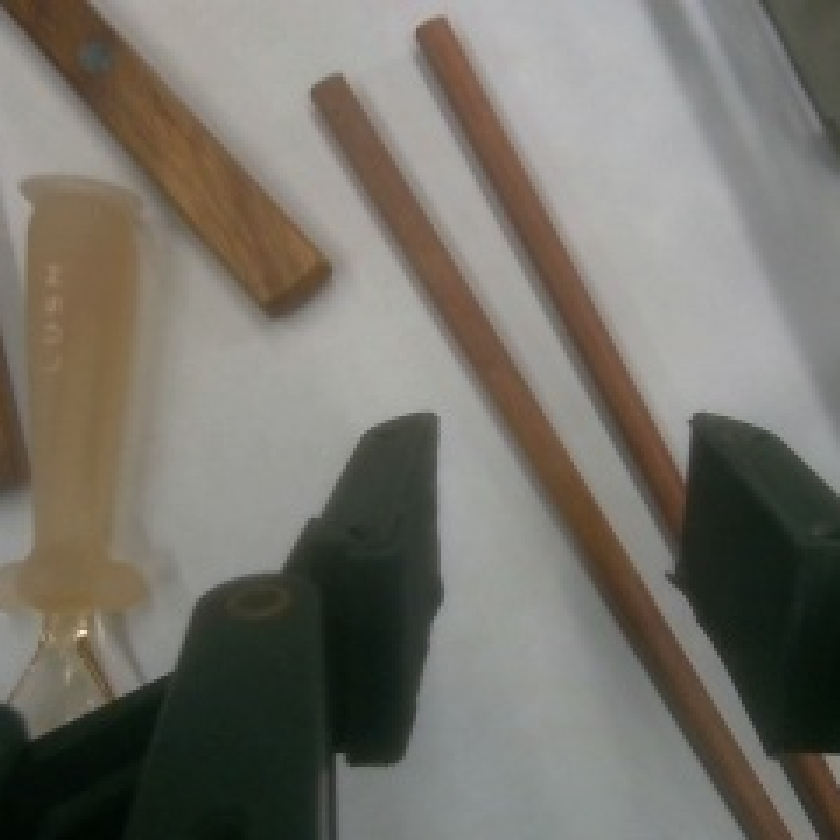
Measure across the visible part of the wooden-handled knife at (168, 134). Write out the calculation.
Real size ~ 1.3 cm
Opposite edges: (137, 163), (189, 116)
Size in pixels = sqrt((189 - 137)**2 + (163 - 116)**2) = 70 px
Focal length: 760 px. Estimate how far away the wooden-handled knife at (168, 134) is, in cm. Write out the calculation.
Distance = focal length * real size / size in pixels = 760 * 1.3 / 70 = 14.1 cm
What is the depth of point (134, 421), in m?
0.15
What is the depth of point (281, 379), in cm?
15.2
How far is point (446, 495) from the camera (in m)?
0.15
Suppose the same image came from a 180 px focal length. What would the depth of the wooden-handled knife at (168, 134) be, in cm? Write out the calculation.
Distance = focal length * real size / size in pixels = 180 * 1.3 / 70 = 3.3 cm
